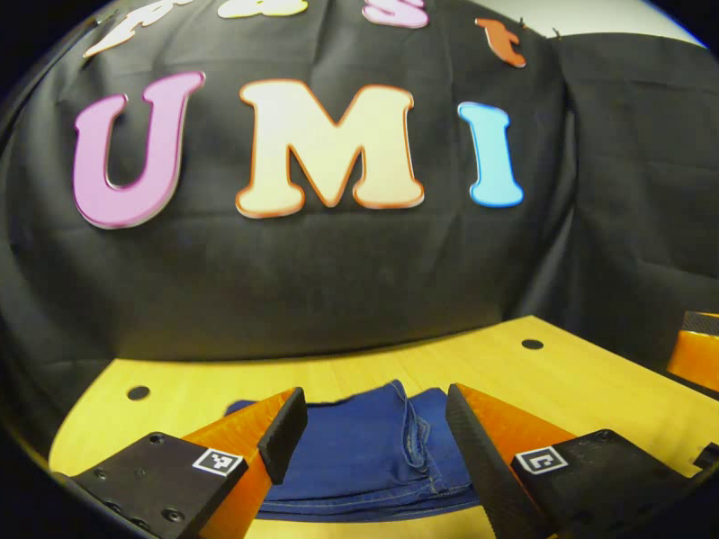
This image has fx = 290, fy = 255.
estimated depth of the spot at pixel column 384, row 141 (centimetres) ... 48
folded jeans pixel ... column 365, row 459
